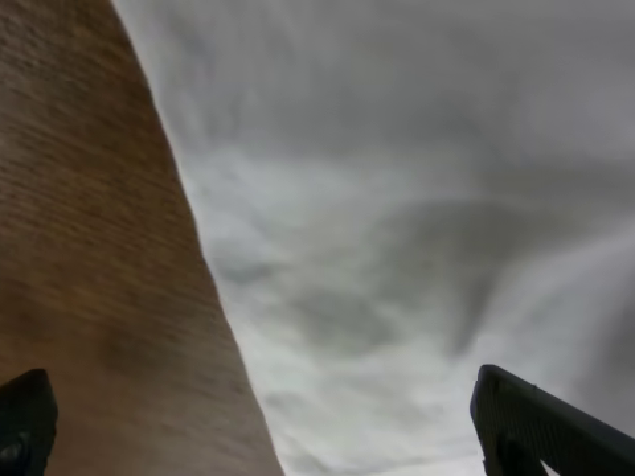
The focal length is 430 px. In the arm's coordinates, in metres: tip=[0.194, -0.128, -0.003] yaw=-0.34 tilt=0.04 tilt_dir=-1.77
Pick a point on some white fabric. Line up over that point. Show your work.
White fabric: pixel (429, 144)
Going straight down, the gripper lands at: (263, 356)
Error right in the image ~ 0.031 m
Error up in the image ~ 0.053 m
Image right, in the arm's axes = (cos(yaw), sin(yaw)) = (cos(-0.34), sin(-0.34)) = (0.943, -0.333)
Image up, in the arm's axes = (-sin(yaw), cos(yaw)) = (0.333, 0.943)
Move = error right * image right + error up * image up = 0.031 * (0.943, -0.333) + 0.053 * (0.333, 0.943) = (0.047, 0.040) m
New position = tip + move = (0.194, -0.128) + (0.047, 0.040) = (0.241, -0.088) m
Length of the move = sqrt(0.047**2 + 0.040**2) = 0.062 m
Already lined up (within 0.02 m)? 0.062 >= 0.02, so no
